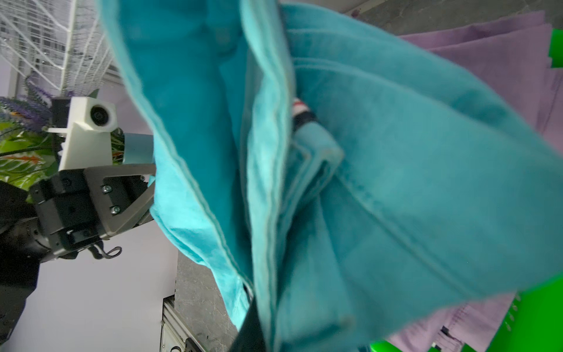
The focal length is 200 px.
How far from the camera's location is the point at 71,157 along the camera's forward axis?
183 mm

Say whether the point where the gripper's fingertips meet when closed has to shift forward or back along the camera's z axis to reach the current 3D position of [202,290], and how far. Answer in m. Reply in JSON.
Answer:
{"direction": "forward", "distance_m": 0.474}

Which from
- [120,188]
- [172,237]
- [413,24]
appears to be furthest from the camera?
[413,24]

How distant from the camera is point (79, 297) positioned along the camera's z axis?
1.935 ft

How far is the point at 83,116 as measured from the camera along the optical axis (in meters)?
0.18

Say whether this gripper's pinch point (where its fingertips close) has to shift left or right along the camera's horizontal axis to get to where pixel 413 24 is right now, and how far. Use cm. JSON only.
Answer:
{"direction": "right", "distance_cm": 17.7}

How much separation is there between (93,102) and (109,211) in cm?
9.7

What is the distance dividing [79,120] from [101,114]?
22mm

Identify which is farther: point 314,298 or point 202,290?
point 202,290

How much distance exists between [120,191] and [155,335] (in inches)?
33.98

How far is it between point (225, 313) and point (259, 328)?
0.53 m

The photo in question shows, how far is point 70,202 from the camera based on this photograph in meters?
0.17

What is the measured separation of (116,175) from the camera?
7.02 inches

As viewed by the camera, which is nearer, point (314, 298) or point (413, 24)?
point (314, 298)

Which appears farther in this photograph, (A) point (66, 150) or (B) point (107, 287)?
(B) point (107, 287)

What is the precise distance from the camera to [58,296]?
55.9 cm

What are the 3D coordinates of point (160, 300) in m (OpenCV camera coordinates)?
(-0.459, 0.452, 0.750)

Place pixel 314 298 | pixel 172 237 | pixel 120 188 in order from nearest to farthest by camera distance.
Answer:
pixel 314 298 < pixel 172 237 < pixel 120 188

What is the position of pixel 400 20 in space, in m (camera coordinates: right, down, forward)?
(0.167, -0.199, 0.274)

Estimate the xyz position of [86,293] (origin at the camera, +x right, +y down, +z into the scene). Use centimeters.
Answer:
(-59.3, 34.0, 59.9)

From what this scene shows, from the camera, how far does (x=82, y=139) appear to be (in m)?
0.19

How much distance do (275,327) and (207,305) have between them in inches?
23.69

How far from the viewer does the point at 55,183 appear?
0.16m

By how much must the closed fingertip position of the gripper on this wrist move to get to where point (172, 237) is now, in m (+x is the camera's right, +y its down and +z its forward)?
(-0.088, -0.002, 0.064)

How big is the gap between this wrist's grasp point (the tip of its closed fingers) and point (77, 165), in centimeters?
22.4

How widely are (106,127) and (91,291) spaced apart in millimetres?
690

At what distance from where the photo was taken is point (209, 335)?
532mm
